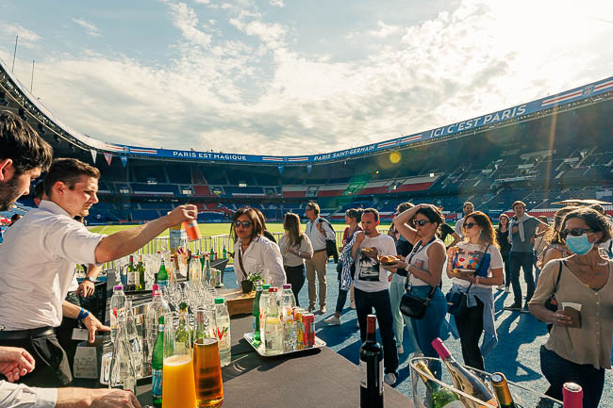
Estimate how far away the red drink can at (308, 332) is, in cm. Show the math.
Opposite edges: (308, 312), (309, 347)
Actual size ≈ 21.2 cm
Size in pixels = √((309 - 308)² + (347 - 312)²) = 35 px
Focal length ≈ 330 px
Depth = focal length × actual size / size in pixels = 330 × 21.2 / 35 = 199.9 cm
